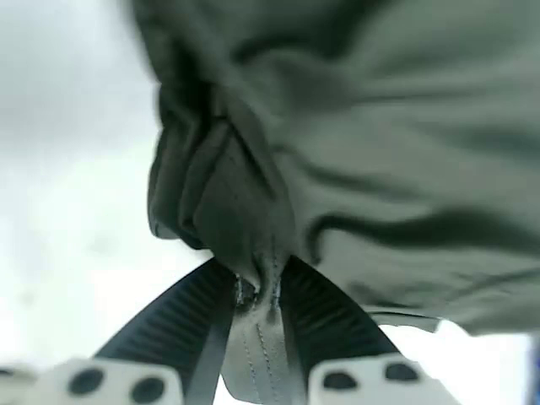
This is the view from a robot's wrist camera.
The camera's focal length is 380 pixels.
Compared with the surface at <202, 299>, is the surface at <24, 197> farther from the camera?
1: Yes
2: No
1: Yes
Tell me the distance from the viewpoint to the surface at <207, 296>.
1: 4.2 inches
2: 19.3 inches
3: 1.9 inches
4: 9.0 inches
1: 4.2 inches
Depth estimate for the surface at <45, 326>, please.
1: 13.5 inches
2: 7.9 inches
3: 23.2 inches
2: 7.9 inches
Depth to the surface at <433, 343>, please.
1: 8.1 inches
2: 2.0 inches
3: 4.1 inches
1: 8.1 inches
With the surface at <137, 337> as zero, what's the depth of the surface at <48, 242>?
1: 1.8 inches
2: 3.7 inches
2: 3.7 inches
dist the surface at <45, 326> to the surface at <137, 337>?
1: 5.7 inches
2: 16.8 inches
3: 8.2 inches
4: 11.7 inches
1: 5.7 inches
